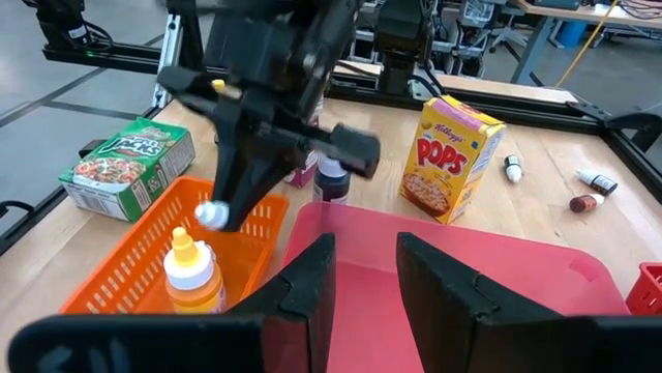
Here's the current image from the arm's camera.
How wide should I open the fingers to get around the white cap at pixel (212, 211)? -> Approximately 2.2 centimeters.
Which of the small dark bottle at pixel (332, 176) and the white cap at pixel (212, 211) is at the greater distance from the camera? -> That's the small dark bottle.
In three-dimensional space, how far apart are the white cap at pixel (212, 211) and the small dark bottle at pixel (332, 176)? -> Around 11.2 centimeters, point to point.
